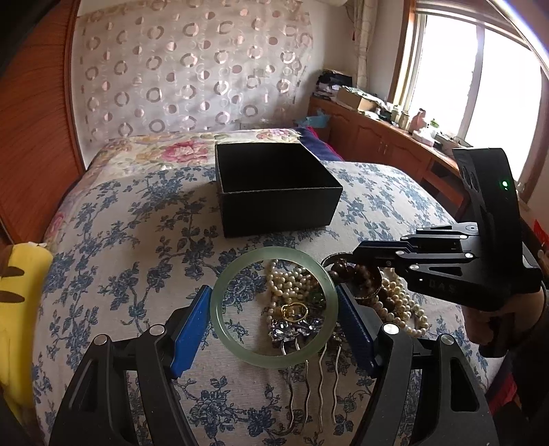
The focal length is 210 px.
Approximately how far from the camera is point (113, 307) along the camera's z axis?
0.459 ft

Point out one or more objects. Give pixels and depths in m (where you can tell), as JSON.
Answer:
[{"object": "open black box", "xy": [281, 213], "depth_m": 0.213}, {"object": "gold ring", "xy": [293, 310]}, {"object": "pale green jade bangle", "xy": [219, 319]}, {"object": "purple hair comb", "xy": [291, 331], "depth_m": 0.149}, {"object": "yellow plush toy", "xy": [20, 294]}]

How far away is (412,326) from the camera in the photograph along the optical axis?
16.2 centimetres

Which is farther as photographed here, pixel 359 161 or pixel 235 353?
pixel 359 161

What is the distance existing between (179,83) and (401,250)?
81.90 inches

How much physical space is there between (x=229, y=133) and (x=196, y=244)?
1226 millimetres

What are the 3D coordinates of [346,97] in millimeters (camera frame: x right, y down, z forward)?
(650, -1221, 1531)

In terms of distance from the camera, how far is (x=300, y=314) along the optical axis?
161mm

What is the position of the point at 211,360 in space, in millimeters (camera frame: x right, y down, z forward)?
(-46, 93, 129)

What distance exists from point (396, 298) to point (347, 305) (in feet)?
0.385

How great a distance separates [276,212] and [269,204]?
0.014 metres

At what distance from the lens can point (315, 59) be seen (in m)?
1.623

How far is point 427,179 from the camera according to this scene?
105.4cm

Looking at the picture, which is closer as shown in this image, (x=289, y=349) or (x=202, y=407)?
(x=202, y=407)

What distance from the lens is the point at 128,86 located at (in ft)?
3.899

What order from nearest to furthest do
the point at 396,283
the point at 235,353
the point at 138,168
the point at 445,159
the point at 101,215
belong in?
the point at 235,353
the point at 396,283
the point at 101,215
the point at 138,168
the point at 445,159

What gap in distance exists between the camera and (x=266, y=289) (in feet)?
0.594

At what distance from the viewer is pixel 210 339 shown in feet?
0.465
